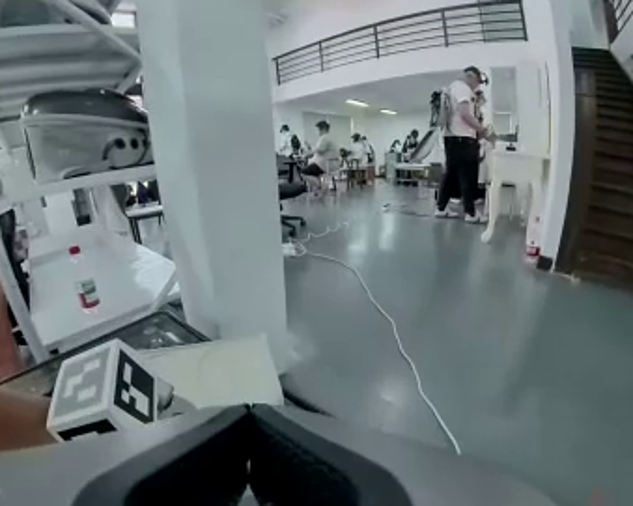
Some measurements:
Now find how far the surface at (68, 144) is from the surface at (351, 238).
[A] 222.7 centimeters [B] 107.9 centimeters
A
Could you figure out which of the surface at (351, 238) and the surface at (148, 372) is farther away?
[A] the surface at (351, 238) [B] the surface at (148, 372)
A
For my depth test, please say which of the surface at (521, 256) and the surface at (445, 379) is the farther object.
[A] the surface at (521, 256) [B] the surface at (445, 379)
A
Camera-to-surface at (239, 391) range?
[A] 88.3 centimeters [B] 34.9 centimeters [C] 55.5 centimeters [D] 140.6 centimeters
B
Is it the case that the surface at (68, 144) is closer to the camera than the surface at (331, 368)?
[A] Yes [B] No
A
